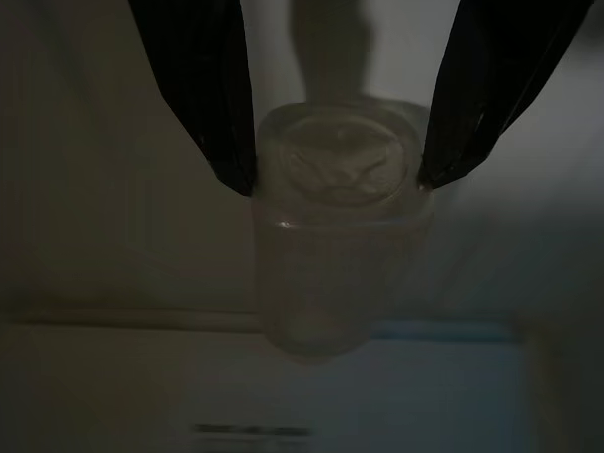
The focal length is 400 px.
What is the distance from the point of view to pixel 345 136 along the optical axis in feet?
0.39

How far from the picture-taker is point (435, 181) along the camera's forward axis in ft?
0.34

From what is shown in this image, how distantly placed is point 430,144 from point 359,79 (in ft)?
0.10

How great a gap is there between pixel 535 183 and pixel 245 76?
0.12 metres

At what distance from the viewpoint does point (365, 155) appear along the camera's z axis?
11.8 cm

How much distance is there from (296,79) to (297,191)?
34mm

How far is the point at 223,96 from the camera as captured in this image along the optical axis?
73mm

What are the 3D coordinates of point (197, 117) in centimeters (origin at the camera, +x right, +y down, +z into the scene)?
(-2.0, -2.1, 7.6)

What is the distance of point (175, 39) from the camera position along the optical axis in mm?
64

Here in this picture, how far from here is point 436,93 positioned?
9.8 cm

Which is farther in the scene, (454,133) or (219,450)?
(219,450)

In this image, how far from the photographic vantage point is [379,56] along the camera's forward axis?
0.11m

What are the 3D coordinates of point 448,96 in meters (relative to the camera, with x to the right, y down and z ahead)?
(0.033, -0.029, 0.088)

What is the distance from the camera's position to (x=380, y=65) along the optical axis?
11.5 centimetres

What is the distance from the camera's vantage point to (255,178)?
0.11 meters

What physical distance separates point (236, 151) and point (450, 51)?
51 mm

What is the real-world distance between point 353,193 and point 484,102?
0.05 m

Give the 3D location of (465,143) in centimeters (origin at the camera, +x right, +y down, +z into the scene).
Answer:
(3.4, -1.8, 8.3)
